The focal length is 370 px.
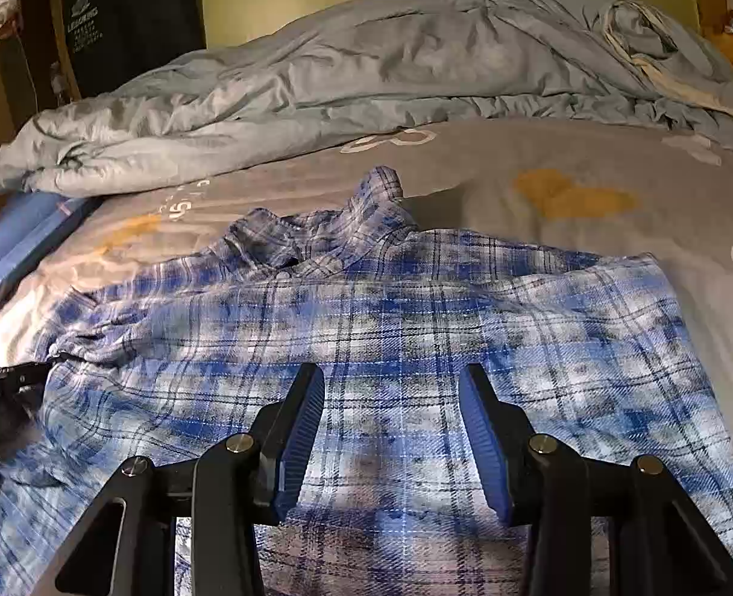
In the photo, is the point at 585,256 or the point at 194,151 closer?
the point at 585,256

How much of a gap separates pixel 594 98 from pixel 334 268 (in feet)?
2.010

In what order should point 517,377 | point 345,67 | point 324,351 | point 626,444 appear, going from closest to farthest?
1. point 626,444
2. point 517,377
3. point 324,351
4. point 345,67

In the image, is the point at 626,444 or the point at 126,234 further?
the point at 126,234

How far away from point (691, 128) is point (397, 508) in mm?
747

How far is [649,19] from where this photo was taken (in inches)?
14.91

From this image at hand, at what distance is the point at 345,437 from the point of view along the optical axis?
164 millimetres

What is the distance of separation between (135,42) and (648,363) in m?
1.266

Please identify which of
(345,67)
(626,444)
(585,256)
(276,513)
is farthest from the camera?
(345,67)

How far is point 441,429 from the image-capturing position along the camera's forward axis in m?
0.157

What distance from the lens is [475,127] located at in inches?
20.61

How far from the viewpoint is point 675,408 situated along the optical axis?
0.122m

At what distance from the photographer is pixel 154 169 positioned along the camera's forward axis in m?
0.562

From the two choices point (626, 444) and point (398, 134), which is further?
point (398, 134)

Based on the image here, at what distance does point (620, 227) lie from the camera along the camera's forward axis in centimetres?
27.2

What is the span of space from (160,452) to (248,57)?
0.849 meters

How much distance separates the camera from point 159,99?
0.593 metres

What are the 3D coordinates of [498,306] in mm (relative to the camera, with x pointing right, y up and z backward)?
(77, -6, -208)

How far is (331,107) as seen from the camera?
21.88 inches

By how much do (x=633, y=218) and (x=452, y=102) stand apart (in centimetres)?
39.2

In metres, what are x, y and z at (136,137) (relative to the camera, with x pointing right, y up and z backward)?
(-0.447, 0.296, -0.561)

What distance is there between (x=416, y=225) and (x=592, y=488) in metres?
0.256

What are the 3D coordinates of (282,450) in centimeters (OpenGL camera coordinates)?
(-2.0, -3.5, -7.9)
